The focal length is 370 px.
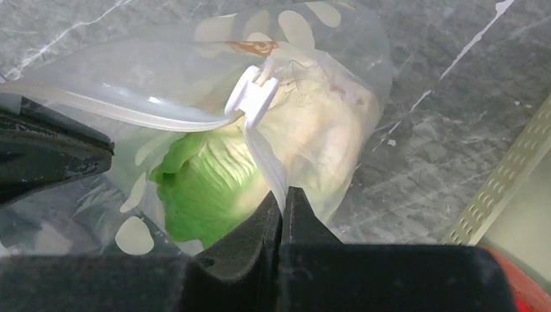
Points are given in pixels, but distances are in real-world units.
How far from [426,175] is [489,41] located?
141mm

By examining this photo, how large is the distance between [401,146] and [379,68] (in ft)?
0.269

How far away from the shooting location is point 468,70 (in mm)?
337

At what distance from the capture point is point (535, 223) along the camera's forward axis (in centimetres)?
33.6

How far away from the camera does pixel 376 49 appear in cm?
35.6

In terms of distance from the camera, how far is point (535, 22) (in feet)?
1.041

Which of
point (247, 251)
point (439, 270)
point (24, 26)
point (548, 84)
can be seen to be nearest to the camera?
point (439, 270)

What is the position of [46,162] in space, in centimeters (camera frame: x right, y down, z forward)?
(-8.3, 0.2, 13.9)

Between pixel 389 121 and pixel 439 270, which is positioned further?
pixel 389 121

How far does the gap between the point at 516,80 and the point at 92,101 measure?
0.356 m

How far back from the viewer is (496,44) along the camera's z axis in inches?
12.92

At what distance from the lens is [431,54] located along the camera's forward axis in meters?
0.344

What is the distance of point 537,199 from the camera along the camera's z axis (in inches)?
13.10

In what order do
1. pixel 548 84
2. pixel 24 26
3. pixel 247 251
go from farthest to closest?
pixel 24 26, pixel 548 84, pixel 247 251

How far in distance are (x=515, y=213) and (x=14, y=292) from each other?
401mm

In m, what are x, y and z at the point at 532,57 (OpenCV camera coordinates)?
(0.240, -0.092, 0.321)

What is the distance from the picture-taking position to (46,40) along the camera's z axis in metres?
0.454

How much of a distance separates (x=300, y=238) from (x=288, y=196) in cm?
3.9

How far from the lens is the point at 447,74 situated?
1.124ft

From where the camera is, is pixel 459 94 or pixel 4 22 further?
pixel 4 22

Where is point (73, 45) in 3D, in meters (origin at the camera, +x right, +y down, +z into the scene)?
(-0.238, -0.131, 0.446)

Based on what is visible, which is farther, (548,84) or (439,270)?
(548,84)

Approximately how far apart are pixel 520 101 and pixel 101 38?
45.3 centimetres
